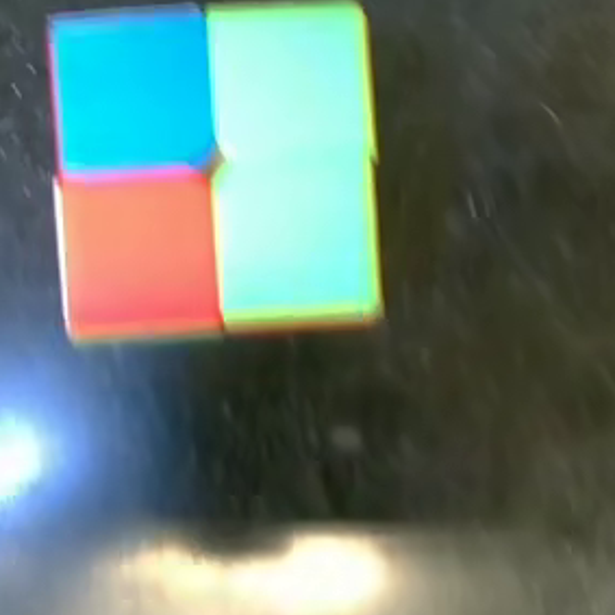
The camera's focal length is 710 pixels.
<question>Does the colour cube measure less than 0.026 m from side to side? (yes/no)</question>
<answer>no</answer>
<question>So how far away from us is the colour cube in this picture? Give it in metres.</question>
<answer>approximately 0.111 m</answer>
